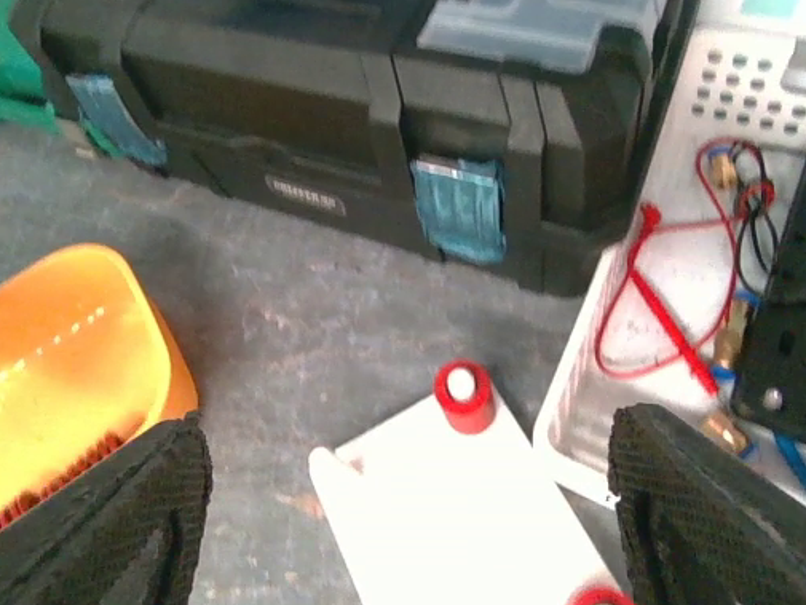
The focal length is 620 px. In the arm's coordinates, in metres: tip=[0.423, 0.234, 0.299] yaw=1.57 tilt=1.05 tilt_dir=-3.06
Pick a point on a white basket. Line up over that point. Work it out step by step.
White basket: at (730, 93)
Spot straight below the gripper: (479, 577)
Offset right in the picture ≈ 0.190 m
Offset up in the picture ≈ 0.278 m
Picture right, in the arm's axes = (cos(yaw), sin(yaw)) = (cos(1.57), sin(1.57)) = (0.001, 1.000)
Picture up, in the arm's axes = (-sin(yaw), cos(yaw)) = (-1.000, 0.001)
Move = offset right × picture right + offset up × picture up = 0.190 × (0.001, 1.000) + 0.278 × (-1.000, 0.001) = (-0.278, 0.190) m
New position = tip + move = (0.423, 0.234) + (-0.278, 0.190) = (0.145, 0.424) m
Length of the move = √((-0.278)² + 0.190²) = 0.337 m
Lined up before moving (within 0.02 m)? 0.337 ≥ 0.02, so no
